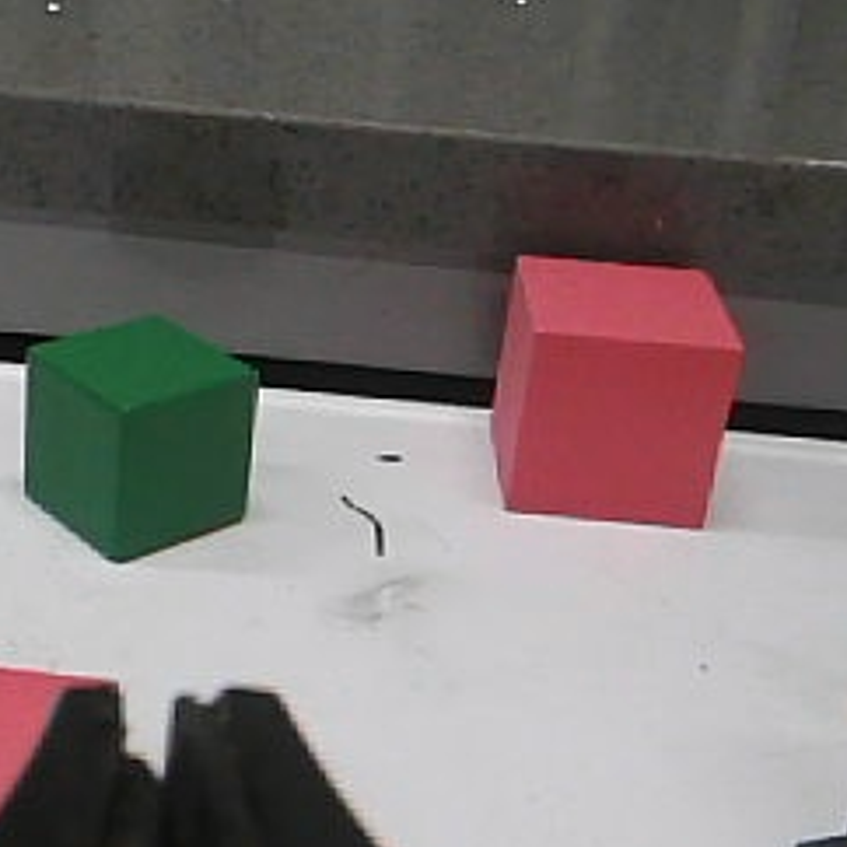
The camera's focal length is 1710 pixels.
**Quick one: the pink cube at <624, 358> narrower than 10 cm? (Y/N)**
Y

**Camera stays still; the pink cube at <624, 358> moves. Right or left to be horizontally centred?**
left

